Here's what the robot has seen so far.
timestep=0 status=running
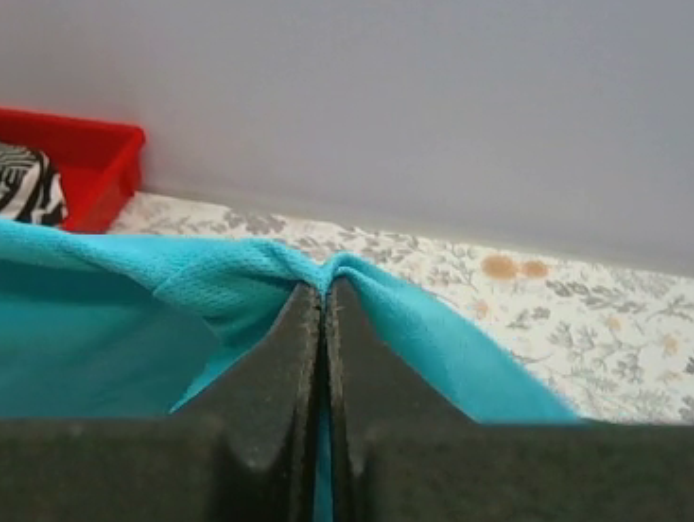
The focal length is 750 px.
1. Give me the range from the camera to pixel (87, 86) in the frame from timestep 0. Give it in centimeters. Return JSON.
{"estimate_cm": 91.0}
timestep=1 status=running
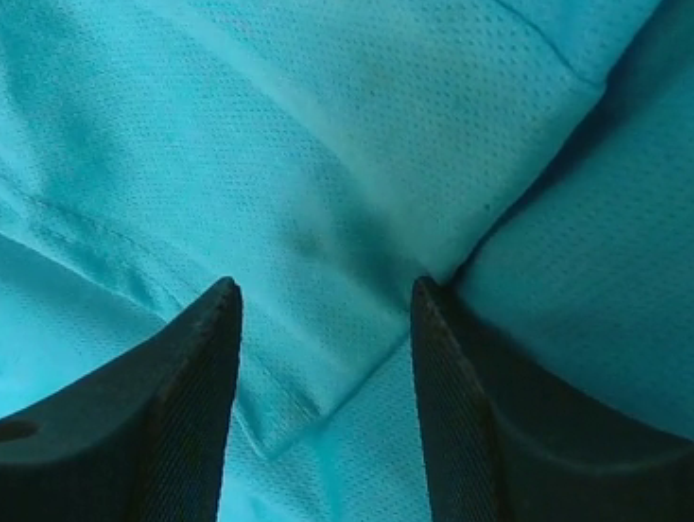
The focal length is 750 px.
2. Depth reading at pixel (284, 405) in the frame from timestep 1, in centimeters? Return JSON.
{"estimate_cm": 17.5}
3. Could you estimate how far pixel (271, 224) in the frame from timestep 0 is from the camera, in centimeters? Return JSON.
{"estimate_cm": 92.0}
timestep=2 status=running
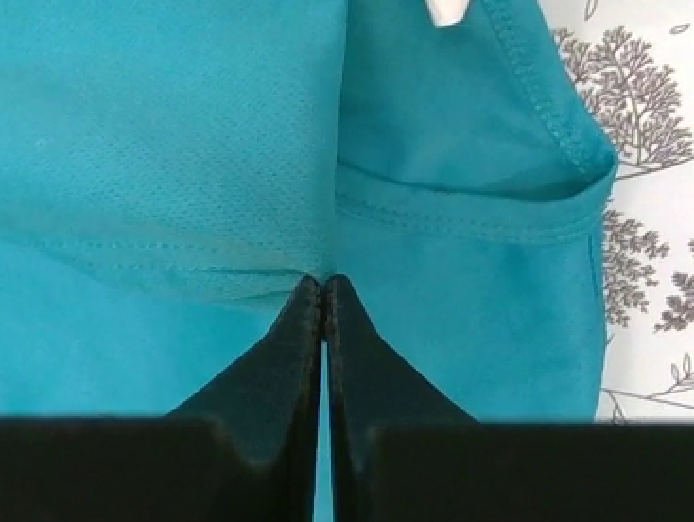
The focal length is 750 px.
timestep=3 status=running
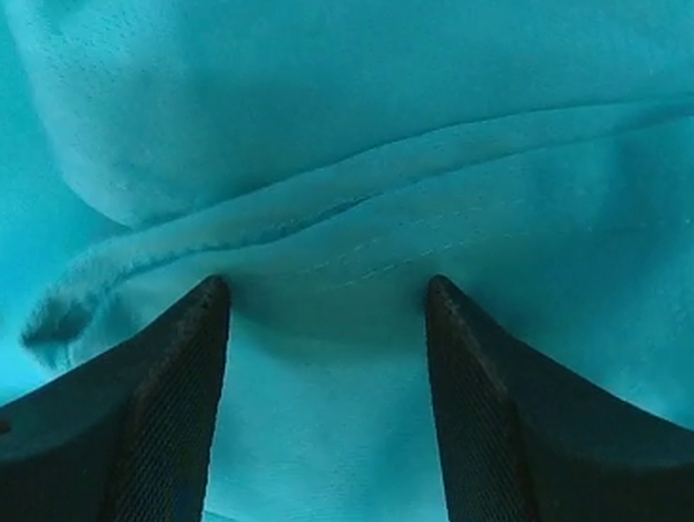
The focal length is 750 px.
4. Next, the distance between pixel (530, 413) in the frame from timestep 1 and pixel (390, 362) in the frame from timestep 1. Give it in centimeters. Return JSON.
{"estimate_cm": 7.7}
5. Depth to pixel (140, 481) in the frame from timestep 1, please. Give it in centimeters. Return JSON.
{"estimate_cm": 7.3}
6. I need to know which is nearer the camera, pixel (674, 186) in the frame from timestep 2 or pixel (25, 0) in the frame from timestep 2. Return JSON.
{"estimate": "pixel (25, 0) in the frame from timestep 2"}
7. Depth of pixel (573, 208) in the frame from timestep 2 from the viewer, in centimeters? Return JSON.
{"estimate_cm": 21.7}
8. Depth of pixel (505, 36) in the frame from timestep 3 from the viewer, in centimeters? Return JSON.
{"estimate_cm": 12.6}
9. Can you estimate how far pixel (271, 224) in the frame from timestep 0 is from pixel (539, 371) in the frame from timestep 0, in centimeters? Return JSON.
{"estimate_cm": 36.4}
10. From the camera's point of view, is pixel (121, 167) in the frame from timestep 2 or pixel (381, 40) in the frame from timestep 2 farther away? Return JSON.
{"estimate": "pixel (381, 40) in the frame from timestep 2"}
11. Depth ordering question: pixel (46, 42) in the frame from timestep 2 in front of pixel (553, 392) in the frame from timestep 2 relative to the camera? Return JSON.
{"estimate": true}
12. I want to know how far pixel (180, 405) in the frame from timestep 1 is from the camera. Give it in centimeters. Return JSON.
{"estimate_cm": 9.0}
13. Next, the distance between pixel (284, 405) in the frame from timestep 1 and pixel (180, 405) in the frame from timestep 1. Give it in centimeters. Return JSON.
{"estimate_cm": 8.6}
